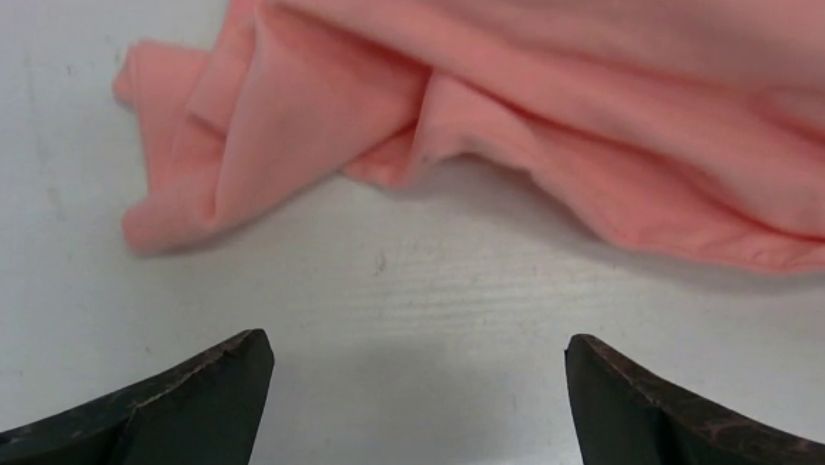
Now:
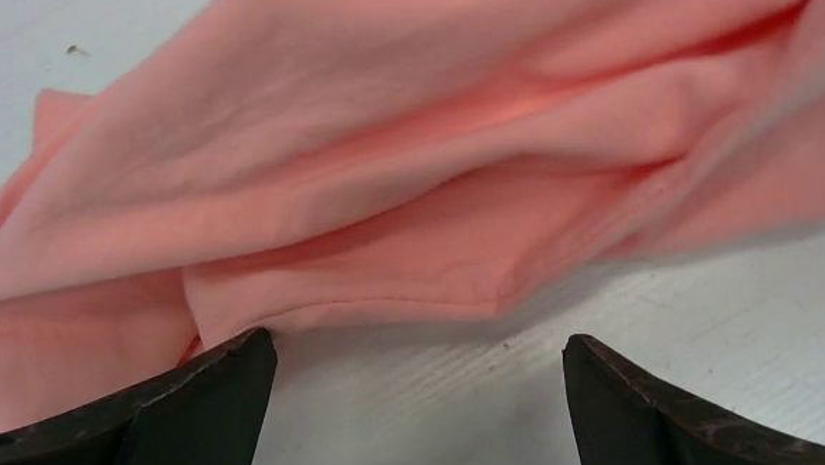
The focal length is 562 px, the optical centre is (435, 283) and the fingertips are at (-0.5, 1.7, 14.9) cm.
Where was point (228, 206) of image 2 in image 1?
[510, 57]
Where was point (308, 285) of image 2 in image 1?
[526, 140]
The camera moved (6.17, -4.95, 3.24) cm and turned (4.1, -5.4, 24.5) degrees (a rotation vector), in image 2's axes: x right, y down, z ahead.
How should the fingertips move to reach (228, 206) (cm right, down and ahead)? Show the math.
Same point in image 1: (510, 57)
Lens distortion: small
Corrected for the turn = (510, 57) rotated by (-4.1, 5.4, -24.5) degrees = (469, 78)
Disparity in x = 469 - 228 = 241 px
Pixels from centre = 469 - 435 = 34 px
Depth = (focal length * move right - pixels from centre * move ahead) / disparity = (562 * 6.17 - 34 * 3.24) / 241 = (3467.54 - 110.16) / 241 = 3357.38 / 241 = 13.9 cm
Right of the camera = (x - centre x) * depth / focal length = (228 - 435) * 13.9 / 562 = -5.1 cm
Down from the camera = (y - centre y) * depth / focal length = (206 - 283) * 13.9 / 562 = -1.9 cm
From the fingertips = (right, down, depth) - fingertips = (-5.1, -1.9, 13.9) - (-0.5, 1.7, 14.9) = (-4.6, -3.6, -1.0) cm
Would closing now pinch that exact spot? no
